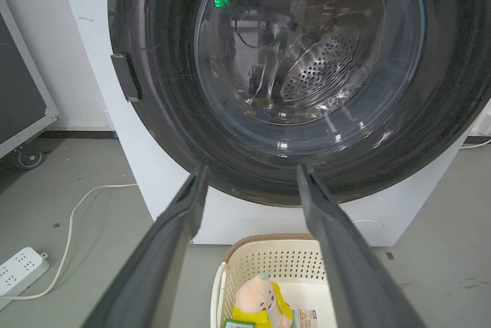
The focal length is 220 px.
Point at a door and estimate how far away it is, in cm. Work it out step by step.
Position in the image: (461, 113)
Endpoints: (132, 103), (486, 103)
Size in pixels = 486 - 132 = 354 px
True size: about 47.0 cm
Depth = focal length * true size / size in pixels = 220 * 47.0 / 354 = 29.2 cm
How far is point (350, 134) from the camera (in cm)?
37.5
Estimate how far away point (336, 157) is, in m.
0.368
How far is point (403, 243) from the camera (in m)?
0.605
